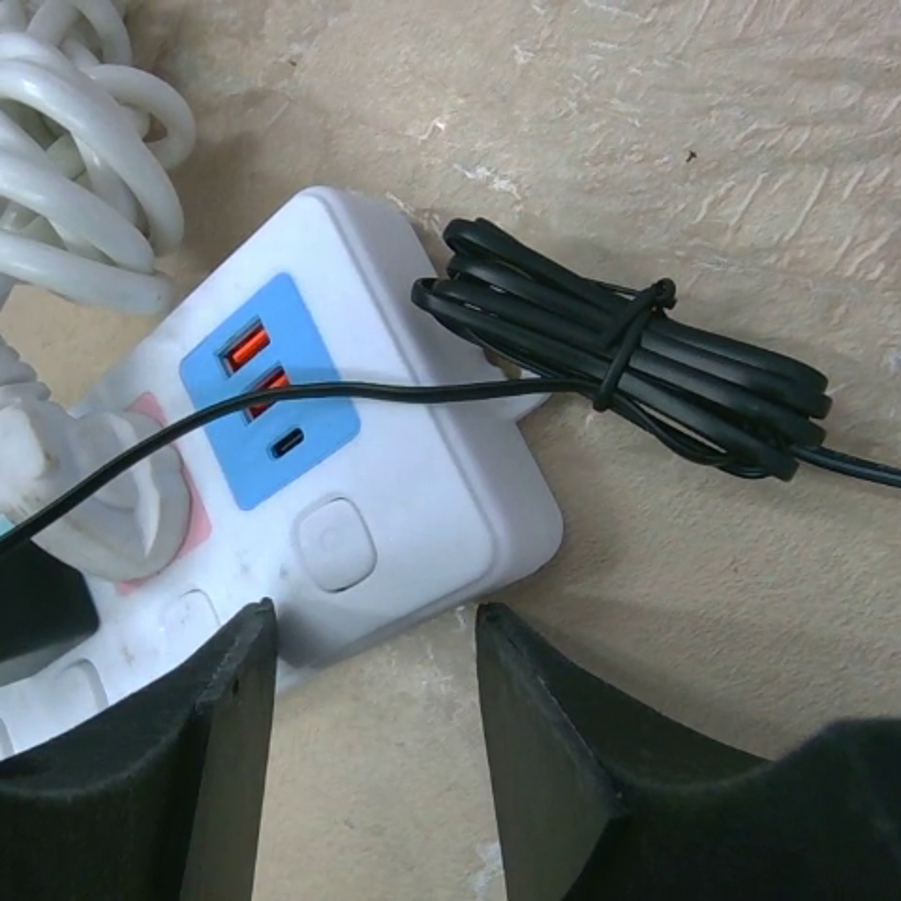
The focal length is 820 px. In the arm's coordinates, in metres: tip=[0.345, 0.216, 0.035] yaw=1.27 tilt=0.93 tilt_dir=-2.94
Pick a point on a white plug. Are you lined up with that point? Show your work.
White plug: at (126, 526)
Where the gripper would land if it went straight down: (380, 606)
Offset right in the image ≈ -0.046 m
Offset up in the image ≈ 0.014 m
Image right, in the arm's axes = (cos(yaw), sin(yaw)) = (cos(1.27), sin(1.27)) = (0.296, 0.955)
Image up, in the arm's axes = (-sin(yaw), cos(yaw)) = (-0.955, 0.296)
Move = offset right * image right + offset up * image up = -0.046 * (0.296, 0.955) + 0.014 * (-0.955, 0.296) = (-0.027, -0.040) m
New position = tip + move = (0.345, 0.216) + (-0.027, -0.040) = (0.318, 0.176) m
Distance to move = sqrt((-0.027)^2 + (-0.040)^2) = 0.048 m
Lined up (within 0.02 m)? 0.048 >= 0.02, so no
